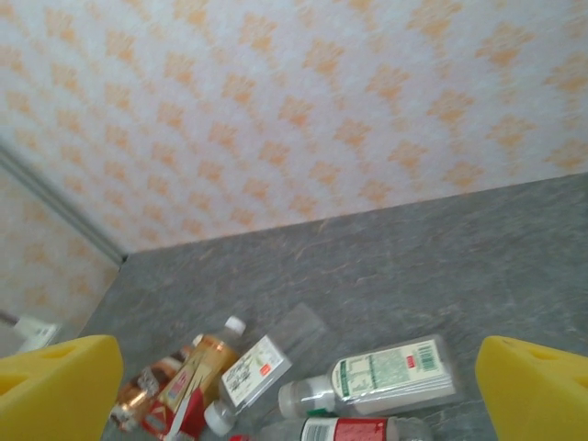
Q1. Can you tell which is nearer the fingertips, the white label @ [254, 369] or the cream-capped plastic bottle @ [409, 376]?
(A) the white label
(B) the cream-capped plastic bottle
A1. B

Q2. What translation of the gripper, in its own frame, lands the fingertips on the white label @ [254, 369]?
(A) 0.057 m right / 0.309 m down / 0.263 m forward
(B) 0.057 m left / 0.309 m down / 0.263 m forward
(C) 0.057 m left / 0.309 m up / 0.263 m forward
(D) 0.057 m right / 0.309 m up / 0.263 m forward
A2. B

